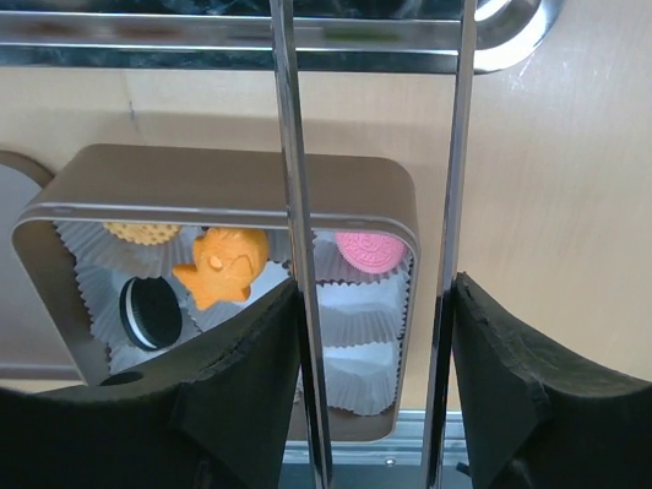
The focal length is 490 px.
**Question:** Gripper yanks the orange cookie at (229,255) sideways, camera view: which way does it go, right or left?
**Answer:** right

**Question:** A list of the two items meant to run from right to left was accidentally written left to right. Which item heads that mistaken list, the pink cookie at (371,253) or the orange cookie at (229,255)?
**Answer:** the orange cookie

